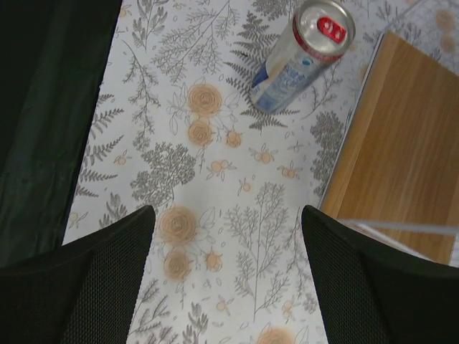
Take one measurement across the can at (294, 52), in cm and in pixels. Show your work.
Real size: about 4.7 cm
Opposite edges: (279, 38), (319, 75)
Apparent size = sqrt((319 - 279)^2 + (75 - 38)^2) = 54 px
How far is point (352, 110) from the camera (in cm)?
37.3
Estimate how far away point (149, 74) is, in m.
0.319
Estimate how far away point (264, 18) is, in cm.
36.3
